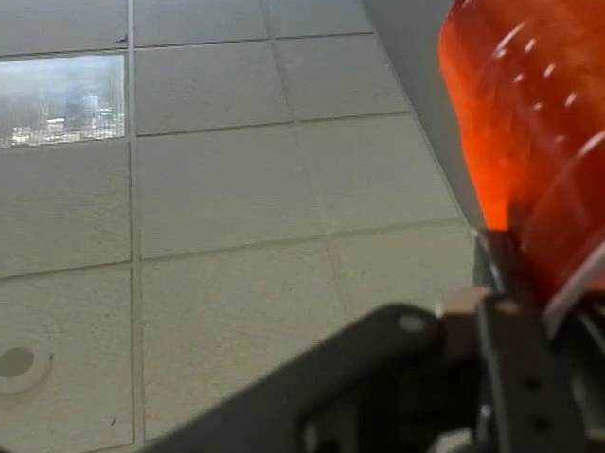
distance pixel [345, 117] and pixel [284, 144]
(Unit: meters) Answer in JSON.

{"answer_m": 0.25}

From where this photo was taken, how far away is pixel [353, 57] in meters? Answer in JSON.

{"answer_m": 2.64}

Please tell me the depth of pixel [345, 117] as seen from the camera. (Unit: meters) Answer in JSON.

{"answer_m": 2.39}

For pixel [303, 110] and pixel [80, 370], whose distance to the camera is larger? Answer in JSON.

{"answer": "pixel [303, 110]"}

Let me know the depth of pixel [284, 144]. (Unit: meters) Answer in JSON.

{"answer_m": 2.29}

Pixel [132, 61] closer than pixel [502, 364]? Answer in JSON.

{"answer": false}

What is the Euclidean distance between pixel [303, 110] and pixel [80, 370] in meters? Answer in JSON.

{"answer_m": 1.13}

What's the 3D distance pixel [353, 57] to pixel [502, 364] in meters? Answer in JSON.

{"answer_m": 2.63}

